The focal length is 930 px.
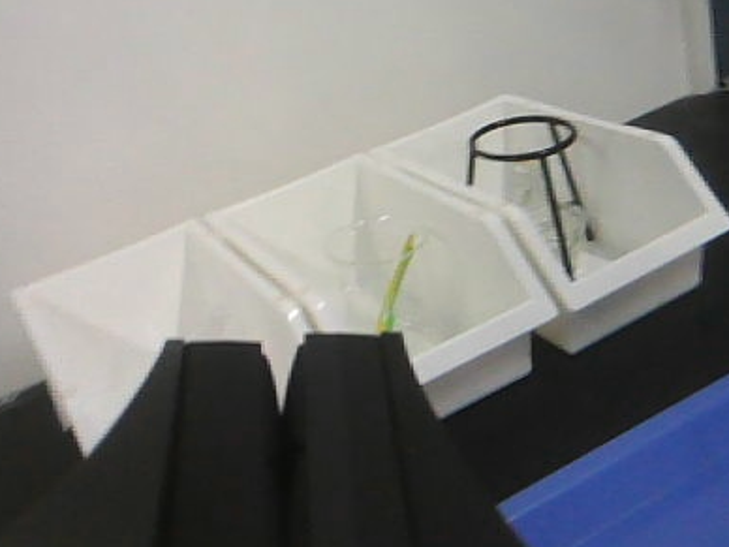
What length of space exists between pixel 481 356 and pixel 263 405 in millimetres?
543

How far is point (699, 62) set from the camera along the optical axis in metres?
1.04

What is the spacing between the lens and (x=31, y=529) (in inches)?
3.21

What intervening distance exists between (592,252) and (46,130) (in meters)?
0.46

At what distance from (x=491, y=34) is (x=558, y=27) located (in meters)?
0.08

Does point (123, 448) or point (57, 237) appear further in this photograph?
point (57, 237)

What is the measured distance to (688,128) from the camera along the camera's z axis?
3.211 ft

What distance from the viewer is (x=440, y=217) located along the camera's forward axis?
691 mm

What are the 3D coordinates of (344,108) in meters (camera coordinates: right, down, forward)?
(-0.017, -0.152, 0.846)

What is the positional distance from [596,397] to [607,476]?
0.11 meters

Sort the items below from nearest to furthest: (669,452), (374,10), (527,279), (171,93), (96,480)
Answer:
(96,480) → (669,452) → (527,279) → (171,93) → (374,10)

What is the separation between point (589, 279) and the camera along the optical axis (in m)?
0.65

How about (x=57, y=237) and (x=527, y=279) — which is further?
(x=57, y=237)

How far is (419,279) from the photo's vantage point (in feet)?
2.40

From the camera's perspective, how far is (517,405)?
652 millimetres

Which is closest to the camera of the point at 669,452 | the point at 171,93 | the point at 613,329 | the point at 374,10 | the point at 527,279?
the point at 669,452

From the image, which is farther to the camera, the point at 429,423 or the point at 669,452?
the point at 669,452

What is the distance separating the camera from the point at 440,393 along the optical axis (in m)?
0.64

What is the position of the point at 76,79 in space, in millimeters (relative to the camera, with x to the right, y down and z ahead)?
(-230, -153, 712)

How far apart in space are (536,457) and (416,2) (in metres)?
0.44

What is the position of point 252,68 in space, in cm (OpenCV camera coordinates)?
(-9.6, -17.7, 78.6)

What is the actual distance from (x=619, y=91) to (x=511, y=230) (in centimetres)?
42.9

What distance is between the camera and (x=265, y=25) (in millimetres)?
777
